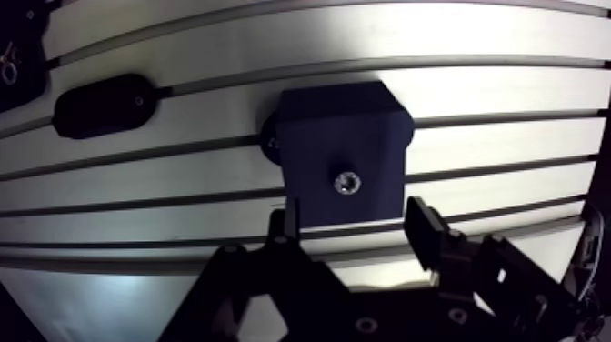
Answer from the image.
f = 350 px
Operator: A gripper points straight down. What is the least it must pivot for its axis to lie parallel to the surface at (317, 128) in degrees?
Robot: 87
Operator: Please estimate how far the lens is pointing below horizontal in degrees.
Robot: 62
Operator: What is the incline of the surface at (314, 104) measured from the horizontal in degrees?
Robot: 89
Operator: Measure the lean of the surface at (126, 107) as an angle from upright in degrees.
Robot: 80
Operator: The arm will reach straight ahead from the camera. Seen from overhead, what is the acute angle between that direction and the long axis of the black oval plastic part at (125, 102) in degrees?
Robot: 84
